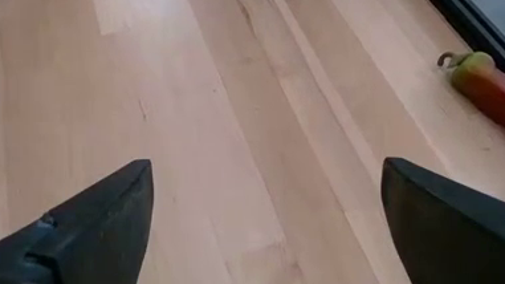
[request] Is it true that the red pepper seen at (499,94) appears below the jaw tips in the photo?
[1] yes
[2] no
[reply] 2
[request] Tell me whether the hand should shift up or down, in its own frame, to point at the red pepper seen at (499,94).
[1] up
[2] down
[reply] 2
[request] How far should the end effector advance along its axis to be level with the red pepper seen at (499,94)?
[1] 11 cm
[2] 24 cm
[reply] 2
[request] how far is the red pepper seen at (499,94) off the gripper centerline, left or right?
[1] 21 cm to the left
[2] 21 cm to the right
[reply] 2
